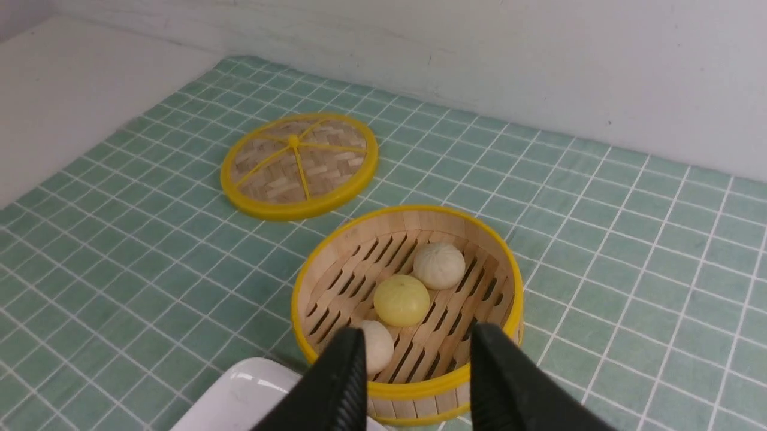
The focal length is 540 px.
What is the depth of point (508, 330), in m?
0.47
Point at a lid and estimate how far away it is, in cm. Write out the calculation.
Pixel: (299, 166)
Edge pixels: (221, 181), (377, 152)
Size in the image = sqrt((377 - 221)^2 + (181 - 152)^2) = 159 px
True size: about 22.1 cm
Distance = focal length * true size / size in the image = 540 * 22.1 / 159 = 75.1 cm
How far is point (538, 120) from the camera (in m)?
0.75
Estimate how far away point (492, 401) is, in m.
0.09
